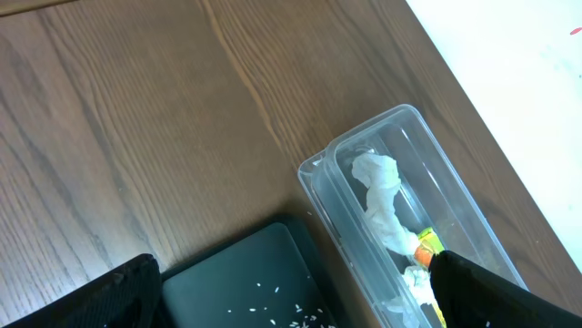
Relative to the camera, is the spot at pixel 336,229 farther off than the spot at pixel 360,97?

No

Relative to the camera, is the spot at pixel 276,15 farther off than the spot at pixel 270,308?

Yes

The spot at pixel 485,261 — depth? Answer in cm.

44.3

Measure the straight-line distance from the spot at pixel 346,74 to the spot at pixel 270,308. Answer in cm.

35.0

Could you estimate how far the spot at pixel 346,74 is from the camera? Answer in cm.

46.4

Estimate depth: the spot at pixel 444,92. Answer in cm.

50.9

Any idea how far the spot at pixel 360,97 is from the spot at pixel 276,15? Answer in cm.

18.3

